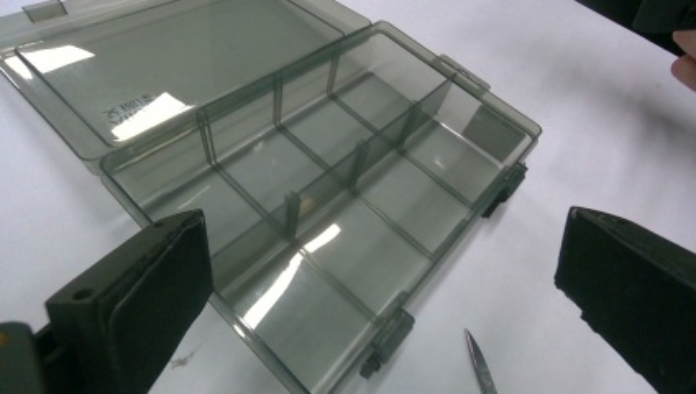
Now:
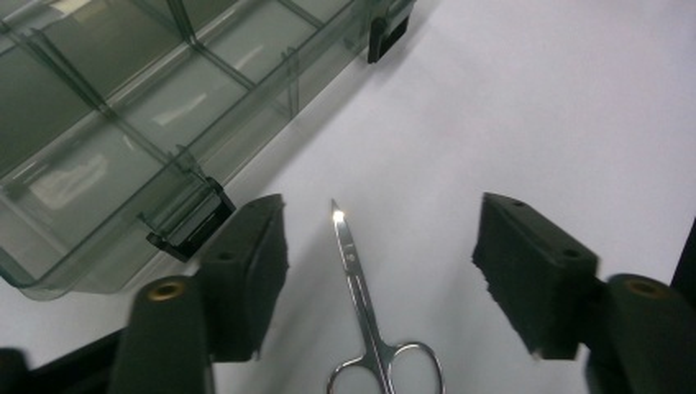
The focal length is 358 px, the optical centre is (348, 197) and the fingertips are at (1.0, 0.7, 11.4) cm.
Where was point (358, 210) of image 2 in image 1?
[486, 339]
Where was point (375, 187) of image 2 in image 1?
[496, 321]
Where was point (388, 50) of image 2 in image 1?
[495, 208]
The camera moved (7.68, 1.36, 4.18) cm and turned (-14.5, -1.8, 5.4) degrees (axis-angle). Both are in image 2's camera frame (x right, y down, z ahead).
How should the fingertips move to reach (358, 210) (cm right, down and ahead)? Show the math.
Match in image 1: (486, 339)
Lens distortion: small
With the camera's turn undone = (486, 339) rotated by (14.5, 1.8, -5.4) degrees = (498, 230)
Parallax in x = 498 - 358 = 140 px
Pixels from centre = 498 - 348 = 150 px
Depth = (focal length * move right - pixels from centre * move ahead) / parallax = (358 * 7.68 - 150 * 4.18) / 140 = (2749.44 - 627) / 140 = 2122.44 / 140 = 15.2 cm
Right of the camera = (x - centre x) * depth / focal length = (358 - 348) * 15.2 / 358 = 0.4 cm
Down from the camera = (y - centre y) * depth / focal length = (210 - 197) * 15.2 / 358 = 0.6 cm
Offset = (right, down, depth) - fingertips = (0.4, 0.6, 15.2) - (1.0, 0.7, 11.4) = (-0.6, -0.1, 3.8) cm
Is that point where the fingertips would close? no
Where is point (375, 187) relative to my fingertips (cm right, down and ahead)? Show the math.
Match in image 1: (496, 321)
Lens distortion: small
With the camera's turn undone = (496, 321) rotated by (14.5, 1.8, -5.4) degrees = (508, 213)
Parallax in x = 508 - 375 = 133 px
Pixels from centre = 508 - 348 = 160 px
Depth = (focal length * move right - pixels from centre * move ahead) / parallax = (358 * 7.68 - 160 * 4.18) / 133 = (2749.44 - 668.8) / 133 = 2080.64 / 133 = 15.6 cm
Right of the camera = (x - centre x) * depth / focal length = (375 - 348) * 15.6 / 358 = 1.2 cm
Down from the camera = (y - centre y) * depth / focal length = (187 - 197) * 15.6 / 358 = -0.4 cm
Offset = (right, down, depth) - fingertips = (1.2, -0.4, 15.6) - (1.0, 0.7, 11.4) = (0.2, -1.1, 4.2) cm
Is that point where the fingertips would close? no
